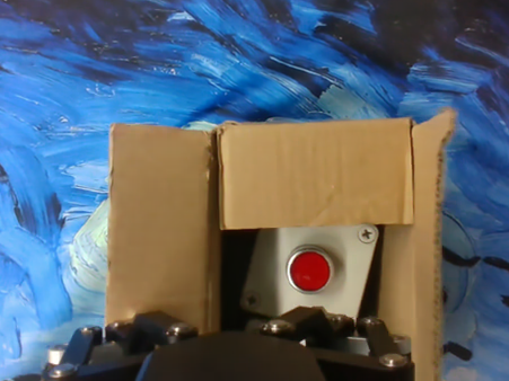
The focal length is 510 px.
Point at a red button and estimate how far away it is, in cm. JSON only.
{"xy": [308, 264], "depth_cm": 31.4}
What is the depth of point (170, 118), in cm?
40.5
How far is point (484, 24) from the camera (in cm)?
41.0
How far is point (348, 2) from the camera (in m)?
0.410
